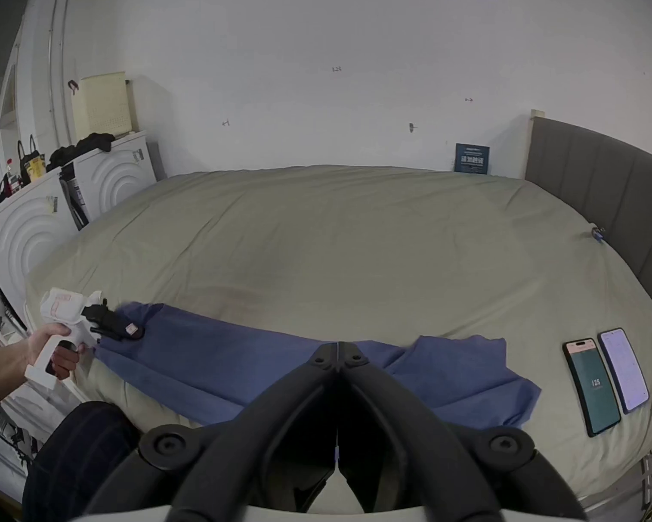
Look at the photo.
which nearer the point at column 317, row 146 or the point at column 277, row 200: the point at column 277, row 200
the point at column 172, row 197 distance from viewpoint: 926mm
true distance the point at column 317, row 146 to the point at column 203, row 267: 895mm
camera proximity the point at column 359, row 334 vs the point at column 510, row 386: the point at column 510, row 386
foreground pick, the point at column 515, row 161 vs the point at column 203, row 267: the point at column 203, row 267
